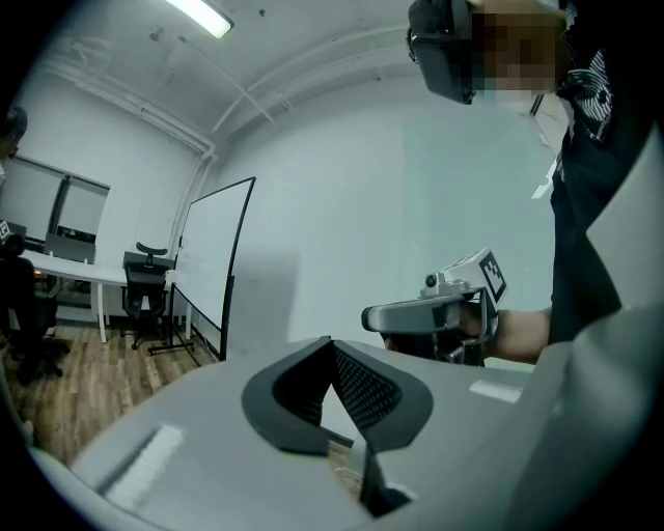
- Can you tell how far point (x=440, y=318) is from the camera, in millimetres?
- 133 mm
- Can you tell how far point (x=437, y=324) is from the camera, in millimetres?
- 133 mm
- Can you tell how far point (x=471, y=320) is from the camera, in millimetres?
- 141 mm
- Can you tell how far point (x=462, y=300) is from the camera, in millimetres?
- 141 mm
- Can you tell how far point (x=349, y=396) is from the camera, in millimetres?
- 79 mm
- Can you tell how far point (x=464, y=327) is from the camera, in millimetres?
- 141 mm
